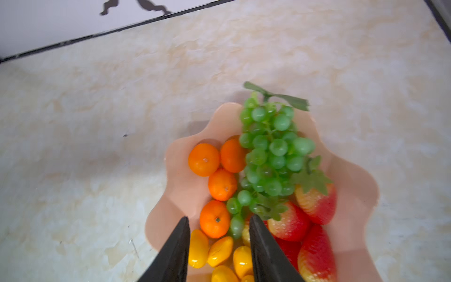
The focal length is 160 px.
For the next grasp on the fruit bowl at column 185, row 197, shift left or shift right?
Left for the fruit bowl at column 185, row 197.
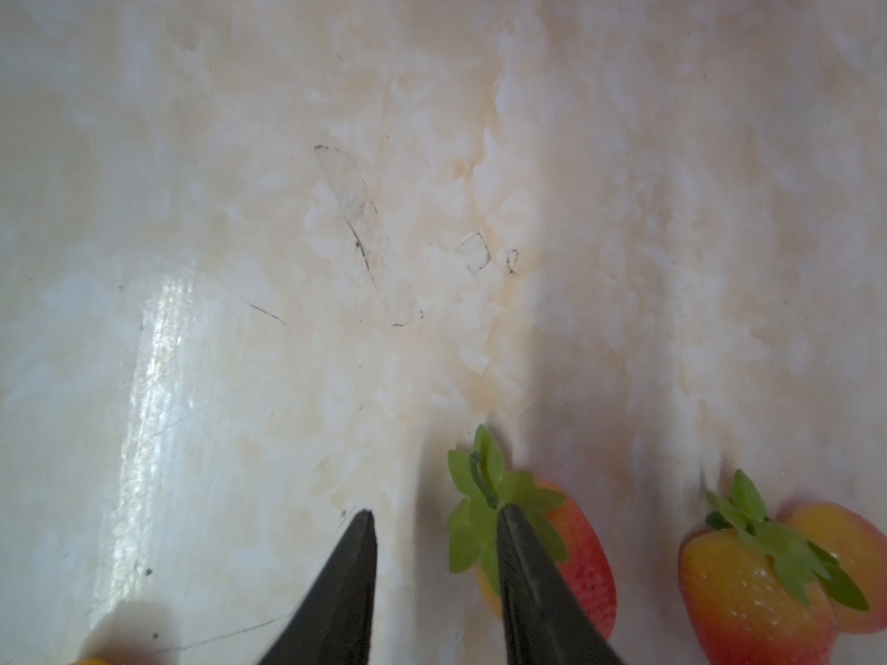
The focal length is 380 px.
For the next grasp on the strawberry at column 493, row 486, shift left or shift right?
Right for the strawberry at column 493, row 486.
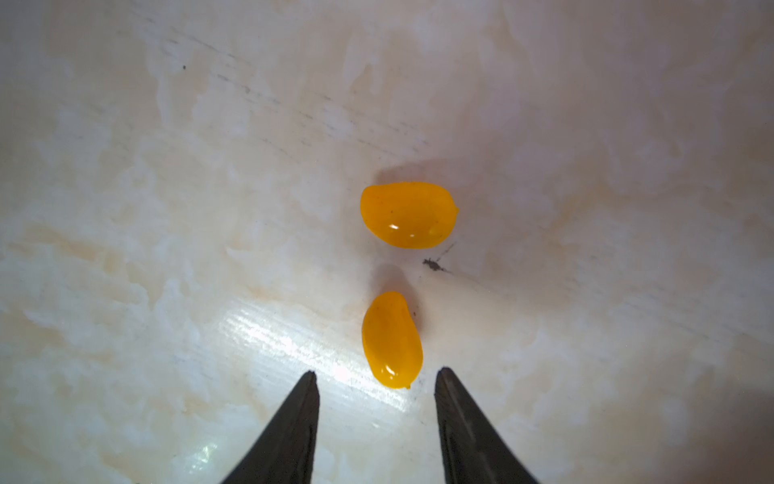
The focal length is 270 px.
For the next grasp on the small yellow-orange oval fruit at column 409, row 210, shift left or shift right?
Right for the small yellow-orange oval fruit at column 409, row 210.
